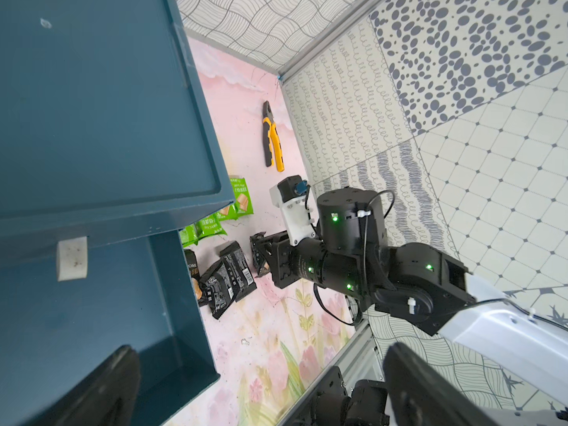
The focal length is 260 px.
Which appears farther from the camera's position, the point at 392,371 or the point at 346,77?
the point at 346,77

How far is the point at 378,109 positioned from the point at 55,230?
2.359ft

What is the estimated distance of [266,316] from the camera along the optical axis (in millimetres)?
476

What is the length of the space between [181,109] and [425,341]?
2.464ft

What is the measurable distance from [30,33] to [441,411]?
8.49 inches

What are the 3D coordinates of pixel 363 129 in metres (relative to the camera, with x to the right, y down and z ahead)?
(0.208, -0.209, 0.717)

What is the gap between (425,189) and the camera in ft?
2.109

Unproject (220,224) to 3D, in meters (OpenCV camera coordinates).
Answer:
(-0.113, 0.018, 0.454)

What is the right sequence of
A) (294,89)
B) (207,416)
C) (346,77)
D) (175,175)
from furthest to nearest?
(294,89) > (346,77) > (207,416) > (175,175)

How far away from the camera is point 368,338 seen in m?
0.732

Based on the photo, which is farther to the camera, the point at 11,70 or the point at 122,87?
the point at 122,87

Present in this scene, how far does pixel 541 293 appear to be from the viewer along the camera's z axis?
0.545 metres

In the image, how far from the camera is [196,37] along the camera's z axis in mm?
558

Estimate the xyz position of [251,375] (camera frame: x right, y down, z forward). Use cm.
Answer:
(-5.5, 24.5, 41.7)

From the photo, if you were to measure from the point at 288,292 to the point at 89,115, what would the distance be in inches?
18.61

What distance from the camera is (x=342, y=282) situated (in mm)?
343

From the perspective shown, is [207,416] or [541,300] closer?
[207,416]

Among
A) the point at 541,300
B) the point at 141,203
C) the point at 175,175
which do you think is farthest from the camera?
the point at 541,300

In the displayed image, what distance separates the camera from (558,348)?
0.279 meters

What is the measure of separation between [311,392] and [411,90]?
65.5 centimetres

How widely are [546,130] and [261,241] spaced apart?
554 mm

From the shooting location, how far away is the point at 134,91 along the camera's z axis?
152 millimetres

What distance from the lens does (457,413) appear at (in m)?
0.068
